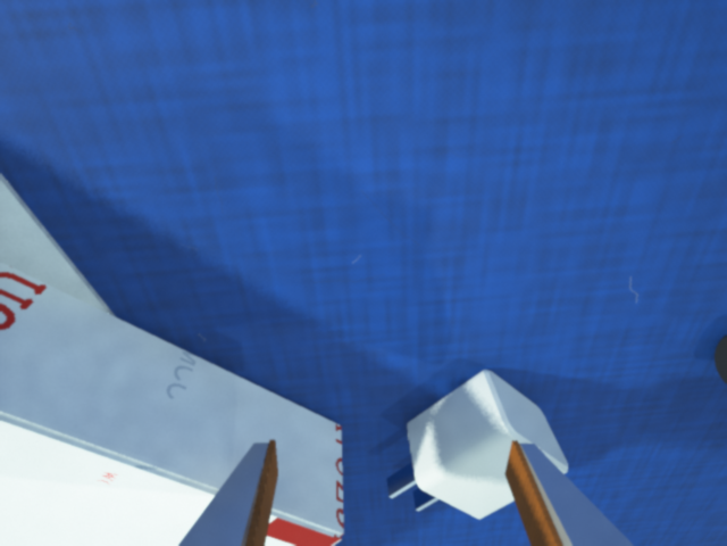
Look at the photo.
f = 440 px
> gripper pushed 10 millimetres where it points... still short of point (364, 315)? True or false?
True.
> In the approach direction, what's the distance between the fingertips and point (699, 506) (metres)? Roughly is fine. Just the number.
0.05
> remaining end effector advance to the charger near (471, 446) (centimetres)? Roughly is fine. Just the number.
1
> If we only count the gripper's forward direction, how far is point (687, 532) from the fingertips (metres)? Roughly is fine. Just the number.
0.05
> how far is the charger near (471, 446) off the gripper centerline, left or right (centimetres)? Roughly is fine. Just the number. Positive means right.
+2
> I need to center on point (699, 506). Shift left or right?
right
